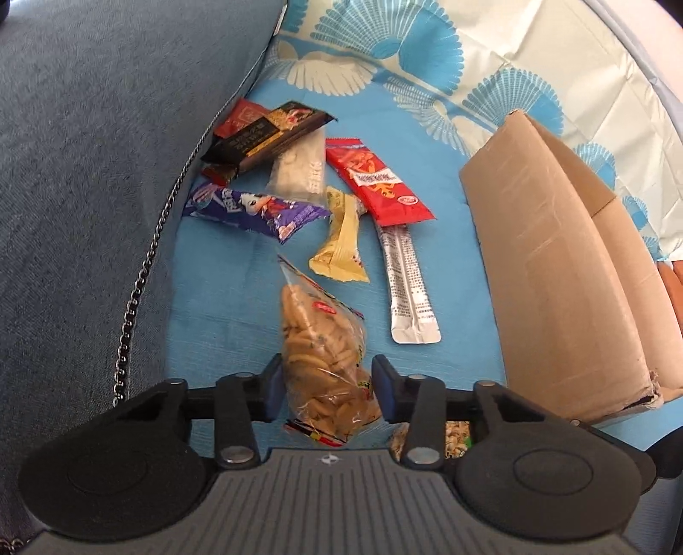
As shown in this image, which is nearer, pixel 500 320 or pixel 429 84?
pixel 500 320

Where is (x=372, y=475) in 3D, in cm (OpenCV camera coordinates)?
(0.8, 3.8, 5.5)

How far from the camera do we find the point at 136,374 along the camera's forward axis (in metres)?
0.124

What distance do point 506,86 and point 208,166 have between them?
557 millimetres

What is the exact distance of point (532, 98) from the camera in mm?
463

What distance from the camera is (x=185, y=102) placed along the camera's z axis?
144mm

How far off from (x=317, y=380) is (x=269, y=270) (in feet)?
0.348

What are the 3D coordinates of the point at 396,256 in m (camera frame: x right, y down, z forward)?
(0.053, -0.024, 0.254)

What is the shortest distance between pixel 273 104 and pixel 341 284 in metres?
0.246

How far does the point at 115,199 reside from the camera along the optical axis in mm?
100

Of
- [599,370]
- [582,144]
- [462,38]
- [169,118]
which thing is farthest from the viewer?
[582,144]

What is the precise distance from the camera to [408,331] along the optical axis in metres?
0.226

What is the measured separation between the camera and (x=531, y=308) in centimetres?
24.8

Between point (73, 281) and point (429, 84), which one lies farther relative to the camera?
point (429, 84)

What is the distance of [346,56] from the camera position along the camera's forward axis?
413 mm

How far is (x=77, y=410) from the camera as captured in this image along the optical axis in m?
0.080

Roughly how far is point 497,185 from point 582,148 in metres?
0.512

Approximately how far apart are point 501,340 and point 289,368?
9.16 inches

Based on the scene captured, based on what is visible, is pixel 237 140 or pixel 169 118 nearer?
pixel 169 118

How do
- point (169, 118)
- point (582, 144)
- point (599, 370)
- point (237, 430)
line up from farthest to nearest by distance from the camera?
point (582, 144) → point (599, 370) → point (169, 118) → point (237, 430)

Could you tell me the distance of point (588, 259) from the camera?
192 mm

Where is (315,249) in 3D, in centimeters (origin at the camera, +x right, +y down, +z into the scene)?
(-1.2, -2.7, 24.2)
